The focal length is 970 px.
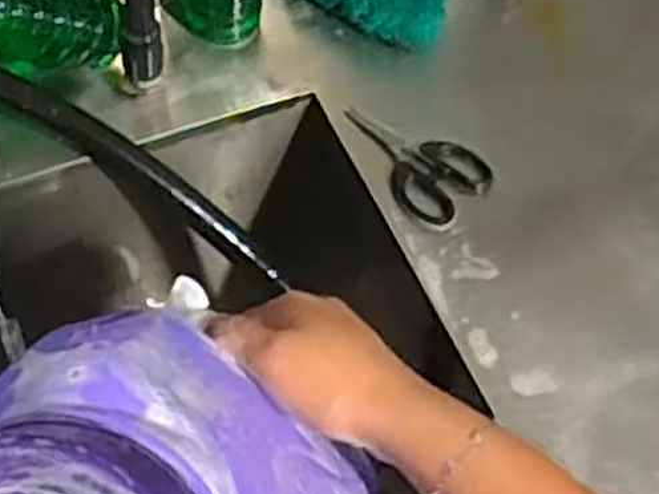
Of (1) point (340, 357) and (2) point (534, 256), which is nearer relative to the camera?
(1) point (340, 357)

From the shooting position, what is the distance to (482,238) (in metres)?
0.645

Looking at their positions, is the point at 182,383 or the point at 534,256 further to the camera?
the point at 534,256

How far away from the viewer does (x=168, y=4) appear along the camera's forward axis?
2.269 feet

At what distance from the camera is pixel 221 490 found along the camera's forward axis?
331mm

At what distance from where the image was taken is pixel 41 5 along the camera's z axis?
1.983 ft

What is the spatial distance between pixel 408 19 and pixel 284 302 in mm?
309

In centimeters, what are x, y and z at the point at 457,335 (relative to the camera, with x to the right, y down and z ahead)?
(7.9, 5.4, 60.8)

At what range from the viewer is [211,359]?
422 mm

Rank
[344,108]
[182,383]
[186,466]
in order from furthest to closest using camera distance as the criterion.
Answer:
[344,108], [182,383], [186,466]

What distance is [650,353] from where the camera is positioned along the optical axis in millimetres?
614

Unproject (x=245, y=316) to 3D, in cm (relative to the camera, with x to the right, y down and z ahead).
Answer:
(-4.0, 3.3, 45.9)

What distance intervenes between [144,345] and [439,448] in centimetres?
13.2

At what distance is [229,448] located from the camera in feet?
1.189

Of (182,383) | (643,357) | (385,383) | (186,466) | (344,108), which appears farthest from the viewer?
(344,108)

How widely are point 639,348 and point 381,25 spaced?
281mm

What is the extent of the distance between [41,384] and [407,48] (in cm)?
44.1

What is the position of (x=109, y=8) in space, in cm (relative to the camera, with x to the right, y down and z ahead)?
(-14.8, -16.1, 64.2)

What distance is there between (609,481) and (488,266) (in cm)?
14.5

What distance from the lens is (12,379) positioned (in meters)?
0.356

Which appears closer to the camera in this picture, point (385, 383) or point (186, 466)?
point (186, 466)

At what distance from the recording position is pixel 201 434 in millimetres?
350

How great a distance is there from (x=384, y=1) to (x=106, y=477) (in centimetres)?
48.0
